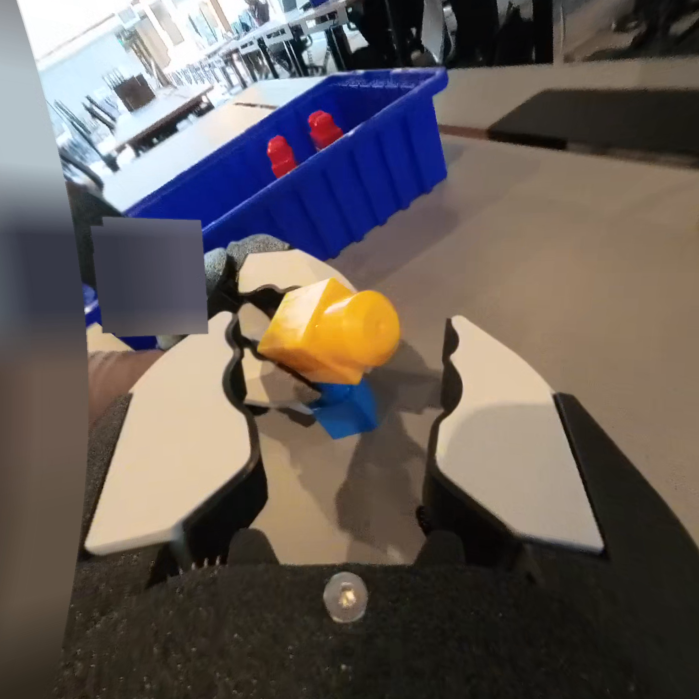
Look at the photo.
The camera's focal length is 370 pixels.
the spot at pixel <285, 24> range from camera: 3333mm
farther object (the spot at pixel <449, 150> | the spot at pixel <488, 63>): the spot at pixel <488, 63>
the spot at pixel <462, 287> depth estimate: 297mm
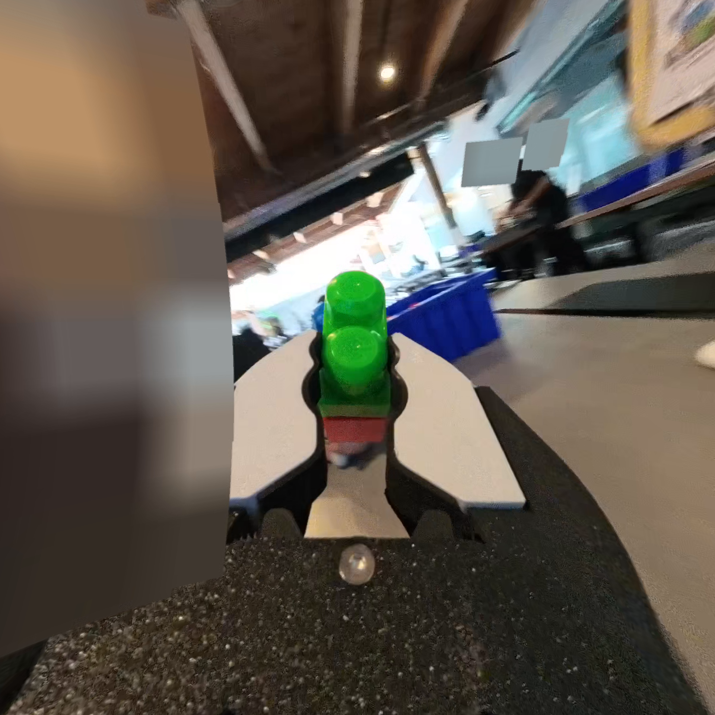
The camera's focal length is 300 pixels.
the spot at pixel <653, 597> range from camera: 115mm
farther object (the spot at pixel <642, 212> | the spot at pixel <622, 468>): the spot at pixel <642, 212>
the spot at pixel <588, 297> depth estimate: 447mm
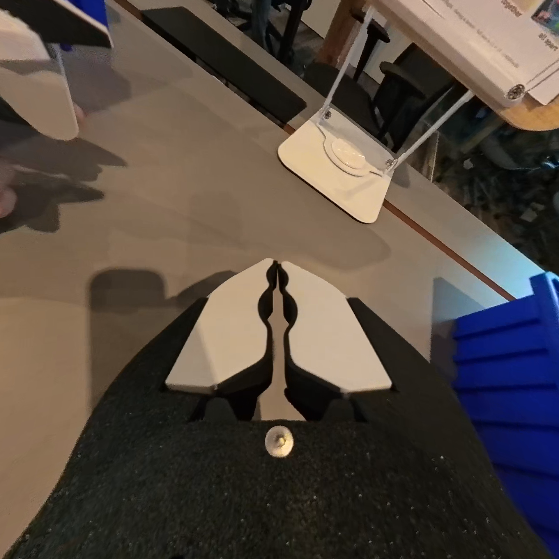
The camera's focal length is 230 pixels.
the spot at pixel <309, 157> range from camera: 336mm
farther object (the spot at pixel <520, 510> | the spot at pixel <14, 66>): the spot at pixel <520, 510>
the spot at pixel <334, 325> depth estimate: 82mm
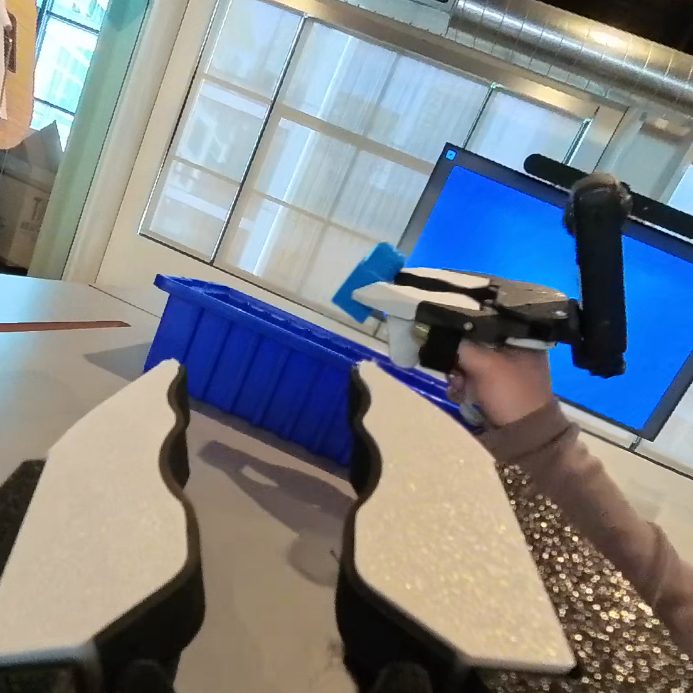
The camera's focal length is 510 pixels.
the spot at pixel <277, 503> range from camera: 346mm
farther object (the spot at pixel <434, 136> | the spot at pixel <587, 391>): the spot at pixel <434, 136>
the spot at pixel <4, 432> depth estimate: 263mm
